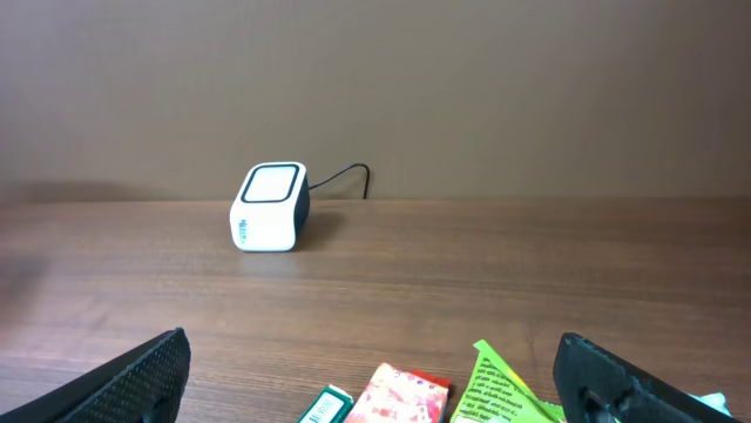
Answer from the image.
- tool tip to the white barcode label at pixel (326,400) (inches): 7.9
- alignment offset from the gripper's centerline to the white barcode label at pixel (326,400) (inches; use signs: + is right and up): [-1.3, -6.3]
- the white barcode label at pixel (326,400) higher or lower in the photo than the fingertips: lower
